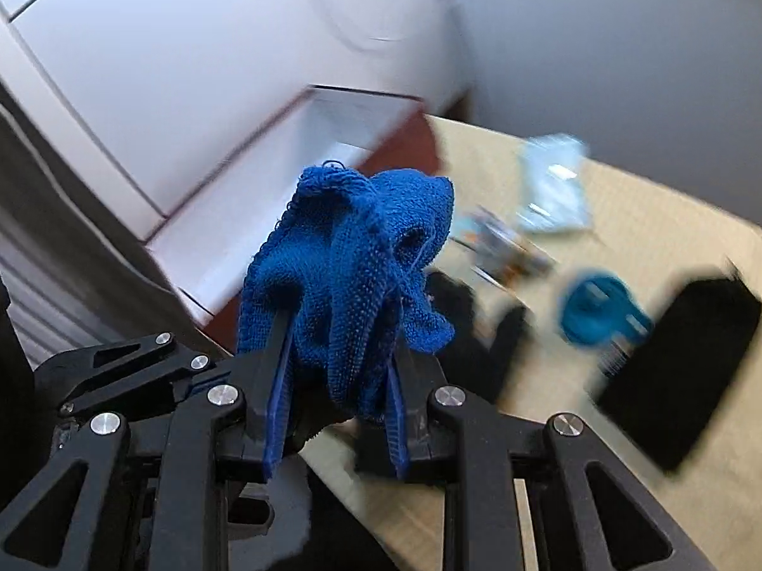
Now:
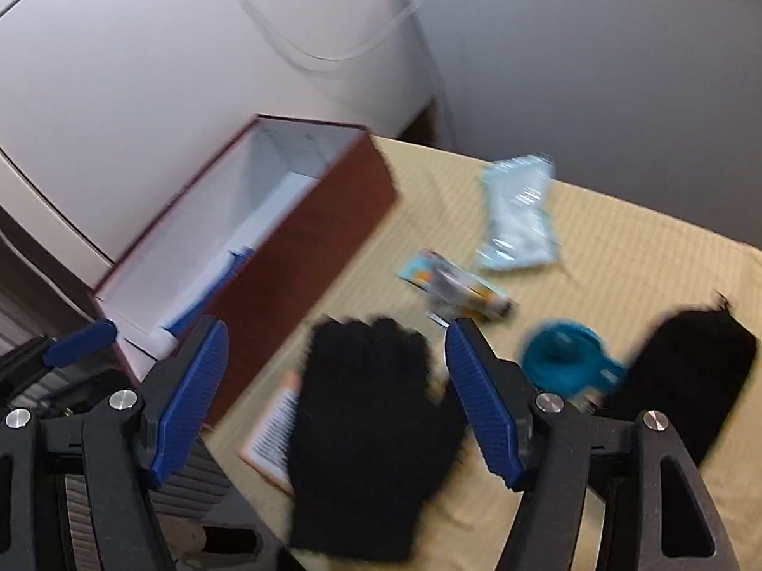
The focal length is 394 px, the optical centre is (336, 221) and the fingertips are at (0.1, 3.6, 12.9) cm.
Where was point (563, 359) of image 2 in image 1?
[596, 310]
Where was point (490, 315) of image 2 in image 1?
[530, 270]
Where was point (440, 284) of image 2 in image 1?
[488, 239]
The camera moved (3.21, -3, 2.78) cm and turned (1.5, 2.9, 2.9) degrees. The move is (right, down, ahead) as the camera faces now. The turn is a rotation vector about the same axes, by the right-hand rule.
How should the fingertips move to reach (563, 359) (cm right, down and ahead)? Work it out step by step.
Same point in image 1: (596, 310)
Lens distortion: too large to triangulate
Depth ≈ 22.6 cm
Right of the camera ≈ 15.5 cm
Down from the camera ≈ 9.5 cm
From the fingertips = (right, down, depth) - fingertips = (15.5, 9.5, 22.6) - (0.1, 3.6, 12.9) = (15.4, 5.9, 9.7) cm
Would closing now pinch that exact spot? no
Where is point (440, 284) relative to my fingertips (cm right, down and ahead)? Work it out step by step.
Same point in image 1: (488, 239)
Lens distortion: small
With the camera's turn undone = (488, 239) rotated by (-1.5, -2.9, -2.9) degrees = (467, 242)
Disparity in y = 242 - 284 = -42 px
Pixels from centre = 242 - 221 = 21 px
Depth = (focal length × move down - pixels from centre × move ahead) / disparity = (394 × (-3) - 21 × 2.78) / (-42) = (-1182 - 58.38) / (-42) = -1240.38 / (-42) = 29.5 cm
Right of the camera ≈ 8.0 cm
Down from the camera ≈ 4.9 cm
From the fingertips = (right, down, depth) - fingertips = (8.0, 4.9, 29.5) - (0.1, 3.6, 12.9) = (7.9, 1.3, 16.6) cm
Would closing now pinch that exact spot? no
